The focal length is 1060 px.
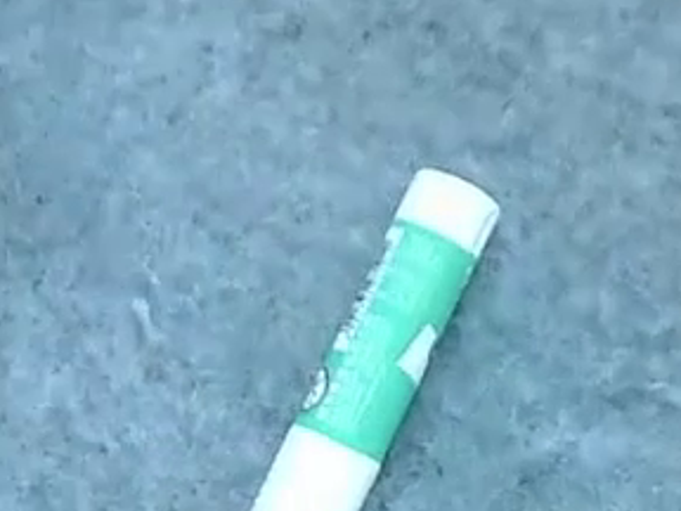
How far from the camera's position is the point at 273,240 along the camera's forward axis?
0.836 ft

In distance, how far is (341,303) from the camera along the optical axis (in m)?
0.241

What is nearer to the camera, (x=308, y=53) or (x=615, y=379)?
(x=615, y=379)

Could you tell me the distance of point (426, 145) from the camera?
0.812 ft

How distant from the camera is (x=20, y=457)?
0.855 ft

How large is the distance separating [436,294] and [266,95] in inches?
3.16

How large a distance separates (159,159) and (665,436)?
0.144 metres

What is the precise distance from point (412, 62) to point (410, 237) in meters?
0.056

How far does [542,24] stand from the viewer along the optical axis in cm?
24.7

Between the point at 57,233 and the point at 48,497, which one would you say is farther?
the point at 57,233

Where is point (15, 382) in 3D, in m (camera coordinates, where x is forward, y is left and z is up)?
(0.269, 0.078, -0.031)

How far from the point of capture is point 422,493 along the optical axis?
21.8 cm

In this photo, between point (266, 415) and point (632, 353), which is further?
point (266, 415)

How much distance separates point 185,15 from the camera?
290 millimetres

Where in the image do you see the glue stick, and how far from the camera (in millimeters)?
(372, 358), 214 millimeters

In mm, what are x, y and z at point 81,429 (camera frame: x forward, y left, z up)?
(257, 60, -41)

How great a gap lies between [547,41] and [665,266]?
62mm

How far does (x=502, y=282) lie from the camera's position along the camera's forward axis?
0.228 m
